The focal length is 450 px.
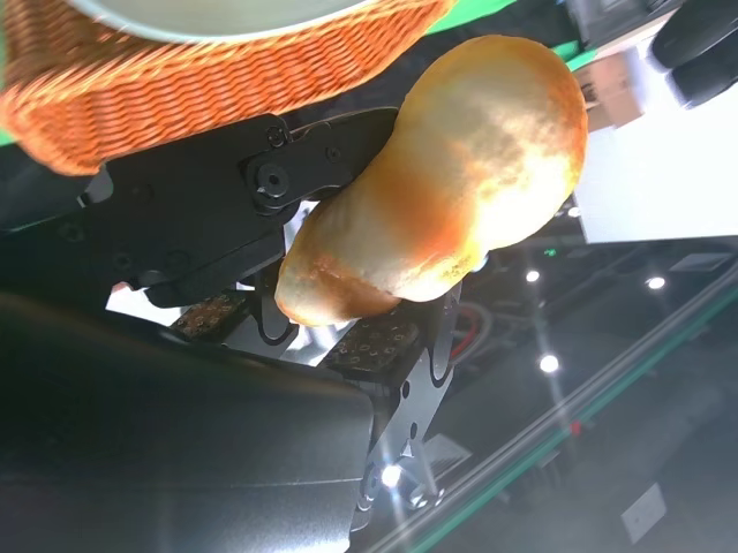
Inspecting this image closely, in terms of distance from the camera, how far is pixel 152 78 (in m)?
0.35

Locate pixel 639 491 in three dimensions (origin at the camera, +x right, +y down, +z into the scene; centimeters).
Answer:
(150.4, 123.2, 251.5)

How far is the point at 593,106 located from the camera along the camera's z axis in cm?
212.4

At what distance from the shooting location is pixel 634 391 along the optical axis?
325.7 cm

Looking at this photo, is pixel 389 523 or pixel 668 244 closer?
pixel 389 523

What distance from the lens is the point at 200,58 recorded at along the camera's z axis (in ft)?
0.73

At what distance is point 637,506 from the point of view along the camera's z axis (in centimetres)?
244.4

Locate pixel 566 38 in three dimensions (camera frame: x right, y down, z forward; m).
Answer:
(0.482, -0.596, 1.113)

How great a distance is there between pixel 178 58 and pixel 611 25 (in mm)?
2242

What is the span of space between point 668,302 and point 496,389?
177.4 centimetres

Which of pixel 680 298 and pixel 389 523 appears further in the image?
pixel 680 298

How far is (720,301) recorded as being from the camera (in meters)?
3.60

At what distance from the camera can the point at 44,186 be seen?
63.1cm

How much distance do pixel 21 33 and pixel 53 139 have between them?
7.5 centimetres

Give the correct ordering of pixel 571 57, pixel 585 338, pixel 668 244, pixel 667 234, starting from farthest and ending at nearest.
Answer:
pixel 668 244
pixel 585 338
pixel 667 234
pixel 571 57

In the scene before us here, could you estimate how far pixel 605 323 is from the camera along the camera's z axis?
4.18 m

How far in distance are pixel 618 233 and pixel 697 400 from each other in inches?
50.93

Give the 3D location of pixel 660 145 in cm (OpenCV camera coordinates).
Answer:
(145.4, -66.1, 225.6)

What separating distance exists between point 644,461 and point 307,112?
2.92 meters

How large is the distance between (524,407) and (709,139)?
7.421 ft

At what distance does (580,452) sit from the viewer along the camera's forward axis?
294.0 cm

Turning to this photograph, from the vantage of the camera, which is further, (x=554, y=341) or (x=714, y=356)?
(x=554, y=341)

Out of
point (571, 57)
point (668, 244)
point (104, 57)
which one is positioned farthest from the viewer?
point (668, 244)
